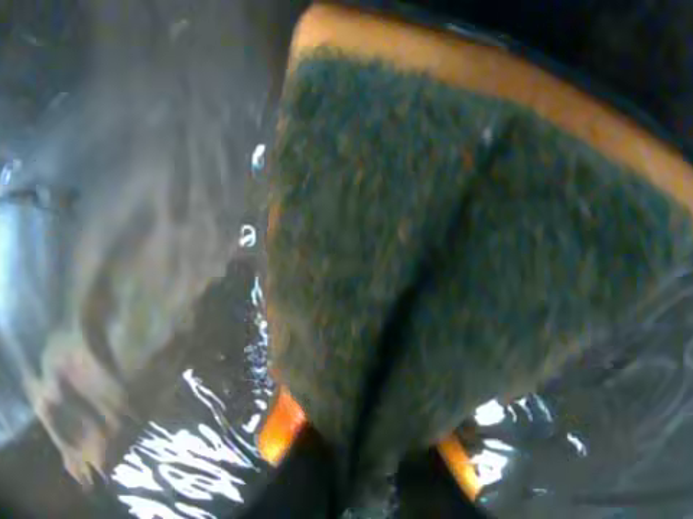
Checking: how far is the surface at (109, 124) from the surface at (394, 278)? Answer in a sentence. They're about 5.4 centimetres apart.
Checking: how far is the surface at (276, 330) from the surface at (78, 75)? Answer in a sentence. They're about 5.2 centimetres apart.
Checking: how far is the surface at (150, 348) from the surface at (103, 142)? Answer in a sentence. They're about 4.4 centimetres apart.
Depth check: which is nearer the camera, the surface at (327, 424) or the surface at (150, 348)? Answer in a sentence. The surface at (327, 424) is nearer.
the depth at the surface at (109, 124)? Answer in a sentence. I'd estimate 7.9 centimetres.
